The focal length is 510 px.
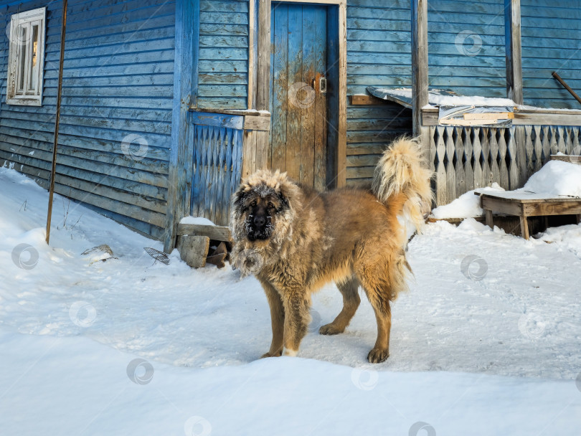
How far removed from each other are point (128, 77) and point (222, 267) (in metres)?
4.14

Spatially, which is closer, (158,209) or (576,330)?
(576,330)

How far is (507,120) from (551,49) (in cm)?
326

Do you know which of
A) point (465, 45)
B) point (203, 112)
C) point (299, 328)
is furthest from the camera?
point (465, 45)

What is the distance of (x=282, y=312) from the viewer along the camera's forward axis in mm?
3961

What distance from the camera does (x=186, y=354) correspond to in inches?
152

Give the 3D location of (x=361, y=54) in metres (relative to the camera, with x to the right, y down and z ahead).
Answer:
(1.13, -2.62, 8.22)

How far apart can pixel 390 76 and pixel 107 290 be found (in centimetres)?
557

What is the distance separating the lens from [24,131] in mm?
11781

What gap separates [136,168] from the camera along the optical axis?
8.20m

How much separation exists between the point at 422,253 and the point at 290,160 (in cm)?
290

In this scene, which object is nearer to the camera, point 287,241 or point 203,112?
point 287,241

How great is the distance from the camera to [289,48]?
7922mm

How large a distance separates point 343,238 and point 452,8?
6.64 metres

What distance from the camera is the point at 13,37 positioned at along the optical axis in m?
12.1

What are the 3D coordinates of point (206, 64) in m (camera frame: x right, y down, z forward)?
(-1.23, -2.25, 7.55)

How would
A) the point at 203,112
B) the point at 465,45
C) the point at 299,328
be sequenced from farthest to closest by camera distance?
the point at 465,45
the point at 203,112
the point at 299,328

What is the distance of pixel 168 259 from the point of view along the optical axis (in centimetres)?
663

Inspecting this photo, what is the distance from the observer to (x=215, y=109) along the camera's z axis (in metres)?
6.56

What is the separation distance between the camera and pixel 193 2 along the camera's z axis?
7246mm

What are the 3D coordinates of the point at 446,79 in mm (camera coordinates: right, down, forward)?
(2694, -2397, 8867)

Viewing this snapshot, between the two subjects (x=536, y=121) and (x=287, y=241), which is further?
(x=536, y=121)

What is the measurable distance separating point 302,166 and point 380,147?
1330 mm
